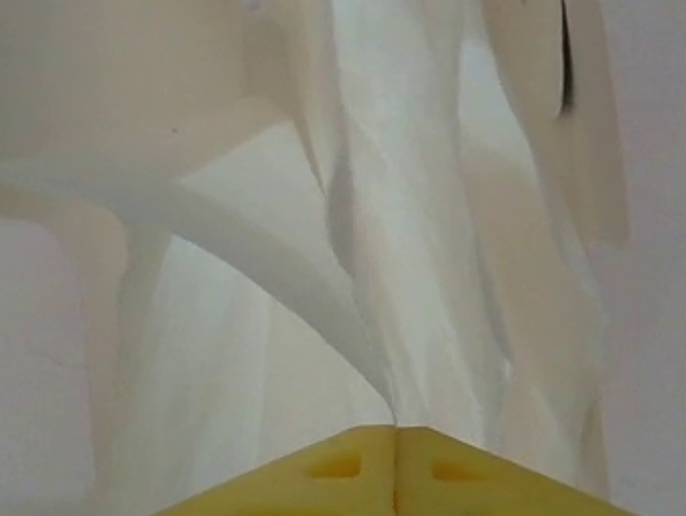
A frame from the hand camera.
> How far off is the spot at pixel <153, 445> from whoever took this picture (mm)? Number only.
193
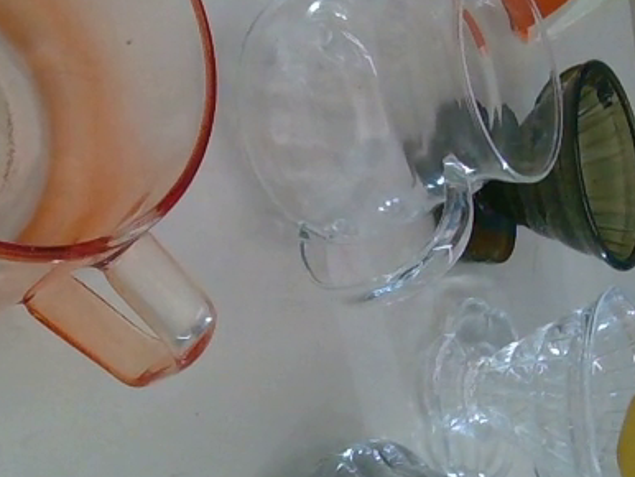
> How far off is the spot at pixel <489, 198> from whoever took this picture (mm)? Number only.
354
